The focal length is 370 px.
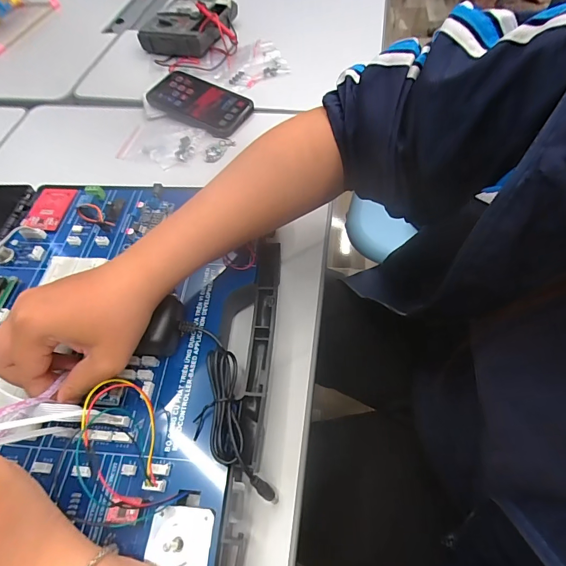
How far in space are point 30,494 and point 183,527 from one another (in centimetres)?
9.6

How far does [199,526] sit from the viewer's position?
0.248 m

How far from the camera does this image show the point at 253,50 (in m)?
0.604

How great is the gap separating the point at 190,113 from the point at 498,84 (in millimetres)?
433

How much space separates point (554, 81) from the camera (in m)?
0.185

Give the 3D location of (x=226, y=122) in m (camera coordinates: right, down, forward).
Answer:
(-0.079, -0.226, 0.519)

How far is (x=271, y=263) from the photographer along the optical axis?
0.363m

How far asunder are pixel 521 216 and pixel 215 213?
0.653ft

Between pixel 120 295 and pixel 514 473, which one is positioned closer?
pixel 514 473

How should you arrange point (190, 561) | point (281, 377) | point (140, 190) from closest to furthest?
point (190, 561), point (281, 377), point (140, 190)

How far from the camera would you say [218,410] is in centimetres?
27.4

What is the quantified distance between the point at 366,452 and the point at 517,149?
391mm

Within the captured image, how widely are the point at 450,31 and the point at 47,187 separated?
0.430 m

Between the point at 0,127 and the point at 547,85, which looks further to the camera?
the point at 0,127

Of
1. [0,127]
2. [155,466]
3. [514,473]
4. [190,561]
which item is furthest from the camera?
[0,127]

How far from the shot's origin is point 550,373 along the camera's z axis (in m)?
0.202

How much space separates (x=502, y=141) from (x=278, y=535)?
0.305 meters

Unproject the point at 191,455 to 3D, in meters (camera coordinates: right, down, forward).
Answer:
(-0.068, 0.128, 0.273)

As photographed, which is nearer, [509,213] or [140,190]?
[509,213]

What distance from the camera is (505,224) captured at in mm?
195

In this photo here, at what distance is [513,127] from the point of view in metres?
0.207

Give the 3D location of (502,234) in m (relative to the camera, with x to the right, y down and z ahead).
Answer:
(0.117, -0.026, 0.197)

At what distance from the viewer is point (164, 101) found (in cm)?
53.7
